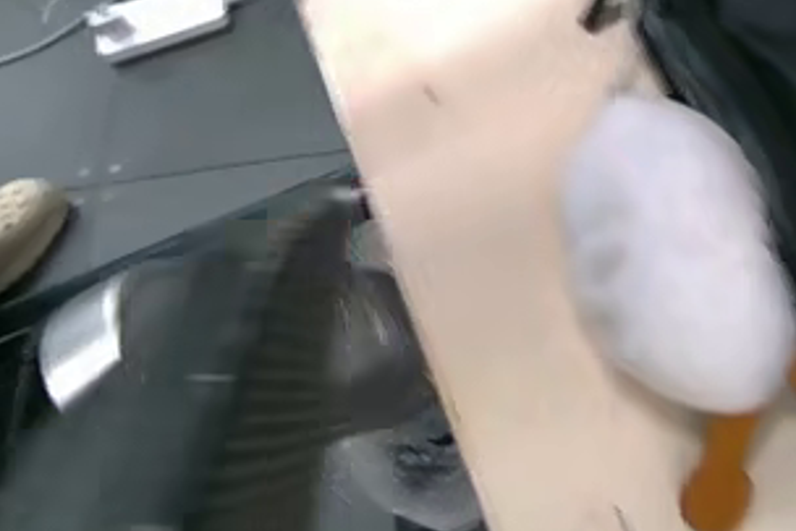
Input: How long is the fluff seen at (x=684, y=299) at its longest point (centimeters)?
Output: 9.2
Input: In the real world, how wide is the fluff seen at (x=684, y=299) (centimeters)?
Output: 5.4
Input: Say the depth of the fluff seen at (x=684, y=299). (Unit: centimeters)
Output: 26.1
